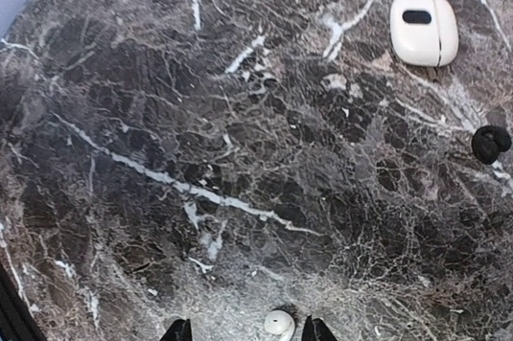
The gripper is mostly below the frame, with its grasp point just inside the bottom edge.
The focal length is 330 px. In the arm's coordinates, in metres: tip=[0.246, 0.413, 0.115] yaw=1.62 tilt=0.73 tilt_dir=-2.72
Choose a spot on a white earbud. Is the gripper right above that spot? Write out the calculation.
White earbud: pixel (279, 323)
Spot straight below the gripper: (300, 290)
Error right in the image ~ -0.011 m
Error up in the image ~ -0.018 m
Image right, in the arm's axes = (cos(yaw), sin(yaw)) = (cos(1.62), sin(1.62)) = (-0.049, 0.999)
Image up, in the arm's axes = (-sin(yaw), cos(yaw)) = (-0.999, -0.049)
Move = error right * image right + error up * image up = -0.011 * (-0.049, 0.999) + (-0.018) * (-0.999, -0.049) = (0.019, -0.010) m
Goal = tip + move = (0.246, 0.413) + (0.019, -0.010) = (0.265, 0.403) m
Distance to move = sqrt(0.019**2 + (-0.010)**2) = 0.021 m
Lined up (within 0.02 m)? 0.021 >= 0.02, so no
